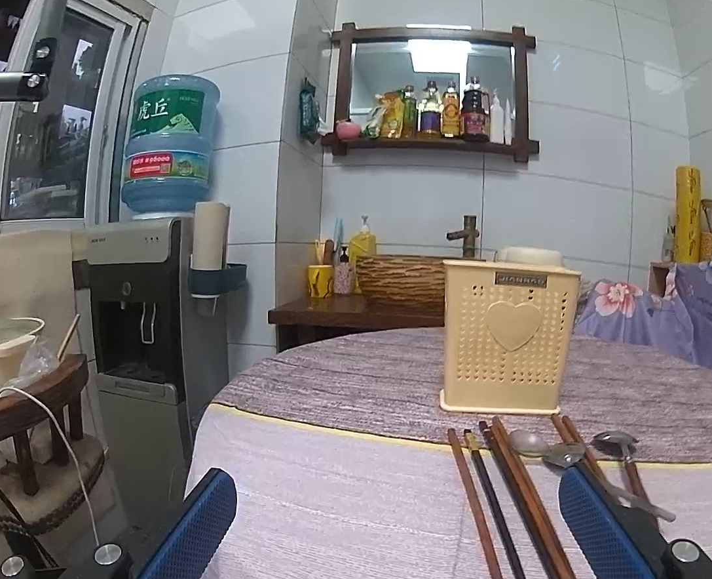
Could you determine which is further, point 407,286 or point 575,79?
point 575,79

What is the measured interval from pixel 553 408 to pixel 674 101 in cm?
163.2

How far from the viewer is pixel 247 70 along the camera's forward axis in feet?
3.58

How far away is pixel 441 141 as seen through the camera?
4.256 feet

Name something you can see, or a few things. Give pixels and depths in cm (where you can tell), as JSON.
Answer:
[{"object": "cream holder", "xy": [510, 337], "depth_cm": 37.5}, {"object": "woven basket", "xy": [397, 278], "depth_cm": 103.8}, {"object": "water jug", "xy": [171, 147]}, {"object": "spoons", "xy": [561, 455], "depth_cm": 26.8}, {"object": "round table", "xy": [332, 537], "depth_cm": 20.6}]

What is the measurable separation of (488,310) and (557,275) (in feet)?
0.25

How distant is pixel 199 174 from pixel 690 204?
60.68 inches

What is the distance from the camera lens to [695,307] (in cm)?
90.7

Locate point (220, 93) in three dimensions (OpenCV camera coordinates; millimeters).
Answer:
(-409, -593, 1051)

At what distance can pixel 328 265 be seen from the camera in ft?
4.46

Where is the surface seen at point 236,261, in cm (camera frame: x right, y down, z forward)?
(-35.2, -8.8, 115.4)

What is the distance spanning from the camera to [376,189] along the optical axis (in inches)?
57.10

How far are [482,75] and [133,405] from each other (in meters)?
1.60

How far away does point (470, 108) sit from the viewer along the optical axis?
4.096ft

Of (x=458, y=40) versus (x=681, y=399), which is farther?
(x=458, y=40)

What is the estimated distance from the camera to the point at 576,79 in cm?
124.2

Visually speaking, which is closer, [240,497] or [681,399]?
[240,497]

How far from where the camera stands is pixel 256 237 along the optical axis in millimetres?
1133
